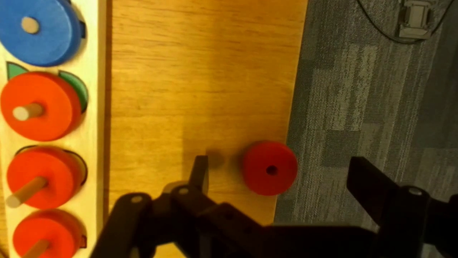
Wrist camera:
**Question:** The orange disc width (cm)? Tell me briefly.
**Answer:** Around 3.7 centimetres, I'd say.

**Question:** How long would a straight line from the wooden rack near [87, 138] to the orange disc near [264, 161] be (cm)? Tell me briefly.
**Answer:** 10.6 centimetres or so.

